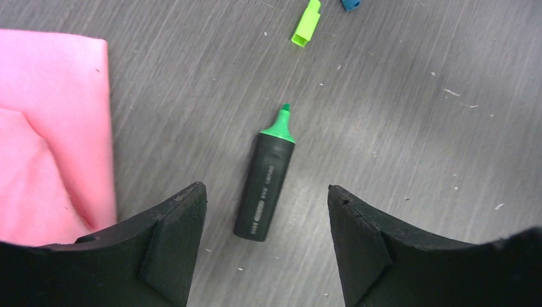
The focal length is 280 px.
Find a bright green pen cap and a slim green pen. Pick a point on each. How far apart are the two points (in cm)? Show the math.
Bright green pen cap: at (303, 32), depth: about 20.4 cm
Slim green pen: at (275, 143), depth: about 18.9 cm
Difference across the image: about 8.6 cm
Depth difference = 20.4 - 18.9 = 1.5 cm
Straight-line distance = sqrt(difference across the image^2 + depth difference^2) = sqrt(8.6^2 + 1.5^2) = 8.7 cm
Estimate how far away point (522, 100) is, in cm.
26.6
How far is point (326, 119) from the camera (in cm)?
21.8
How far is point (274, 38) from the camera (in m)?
0.212
